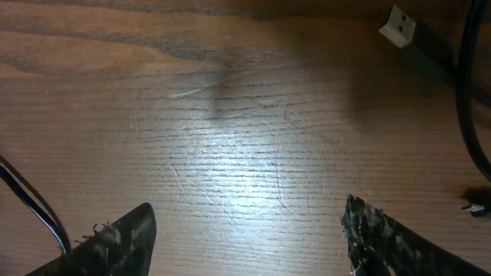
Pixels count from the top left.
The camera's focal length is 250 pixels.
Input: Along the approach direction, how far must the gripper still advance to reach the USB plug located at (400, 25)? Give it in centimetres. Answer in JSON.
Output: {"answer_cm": 3.0}
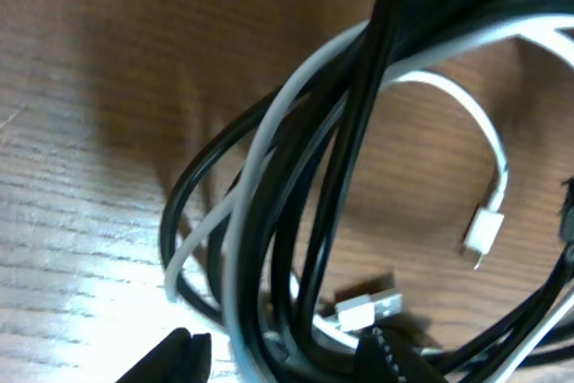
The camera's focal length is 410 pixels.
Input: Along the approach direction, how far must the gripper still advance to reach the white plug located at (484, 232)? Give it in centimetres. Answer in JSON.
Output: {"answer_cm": 8.3}
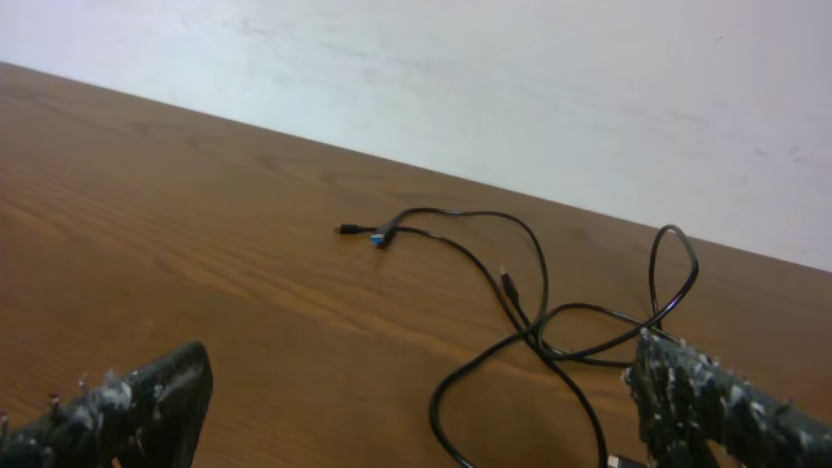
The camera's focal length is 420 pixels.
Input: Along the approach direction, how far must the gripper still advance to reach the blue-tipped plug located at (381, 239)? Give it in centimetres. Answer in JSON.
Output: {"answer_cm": 31.7}
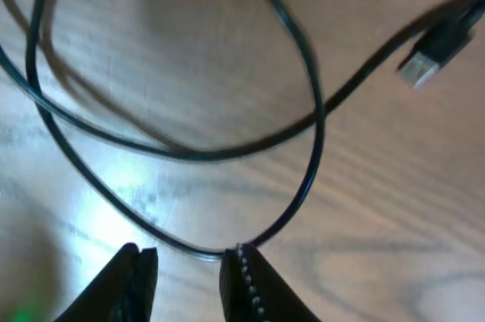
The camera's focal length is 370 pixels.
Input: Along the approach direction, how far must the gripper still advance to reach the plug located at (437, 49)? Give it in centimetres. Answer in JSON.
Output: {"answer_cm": 11.0}
